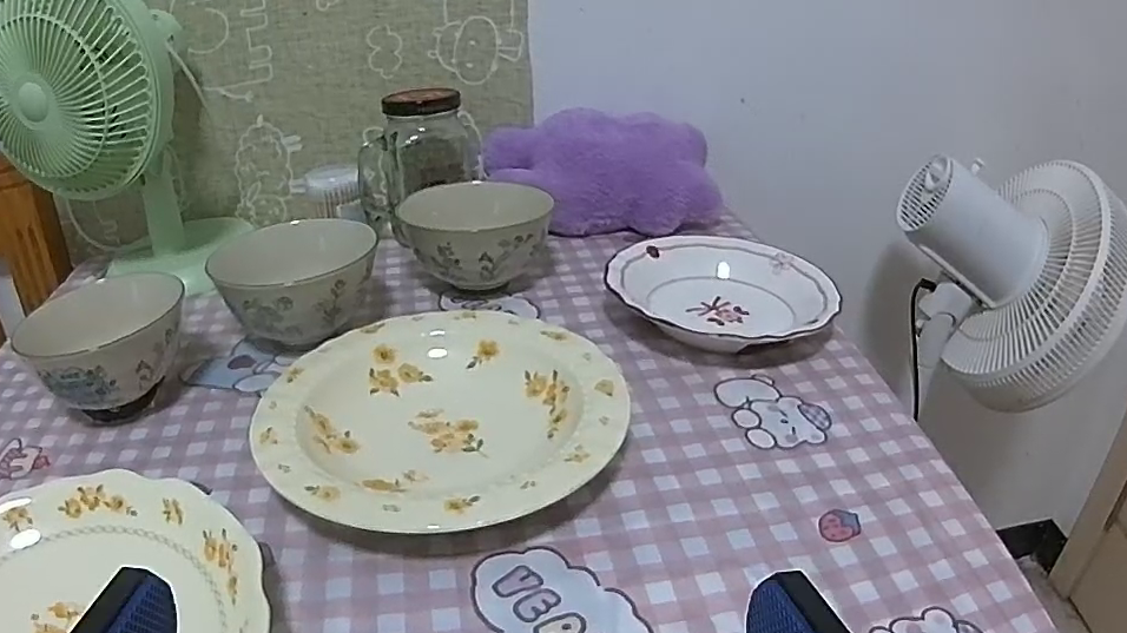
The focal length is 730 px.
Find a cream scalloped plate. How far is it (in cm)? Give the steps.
Pixel: (436, 420)
Opposite edges: (253, 449), (628, 395)
Span in pixels = sqrt((628 - 253)**2 + (449 - 395)**2) = 379 px
Real span ~ 20.1 cm
Depth = focal length * real span / span in pixels = 730 * 20.1 / 379 = 38.7 cm
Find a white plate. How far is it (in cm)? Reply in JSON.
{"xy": [711, 292], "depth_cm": 54.2}
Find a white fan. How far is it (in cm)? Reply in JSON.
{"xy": [1039, 261], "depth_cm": 55.3}
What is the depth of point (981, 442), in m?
0.948
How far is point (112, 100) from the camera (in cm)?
48.9
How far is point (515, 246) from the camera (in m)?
0.529
